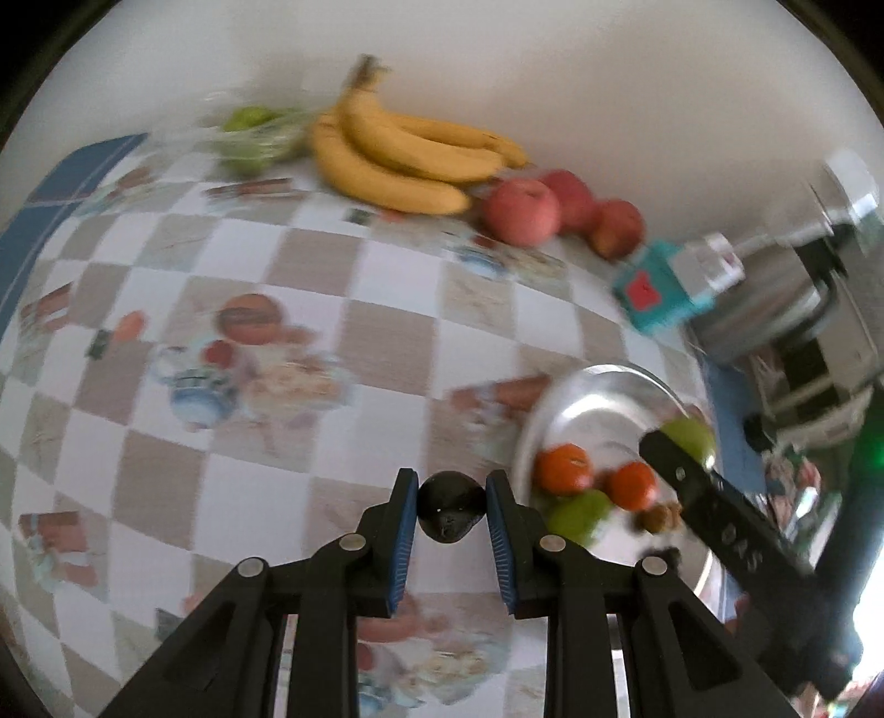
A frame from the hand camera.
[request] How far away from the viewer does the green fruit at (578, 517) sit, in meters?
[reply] 0.188 m.
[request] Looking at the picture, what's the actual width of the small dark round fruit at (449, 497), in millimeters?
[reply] 25 mm.
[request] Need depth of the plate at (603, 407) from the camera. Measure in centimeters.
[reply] 26.1 cm.
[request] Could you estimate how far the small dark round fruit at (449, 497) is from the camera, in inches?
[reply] 4.4 in.
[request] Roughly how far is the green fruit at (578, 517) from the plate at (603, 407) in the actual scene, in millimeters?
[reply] 108 mm.
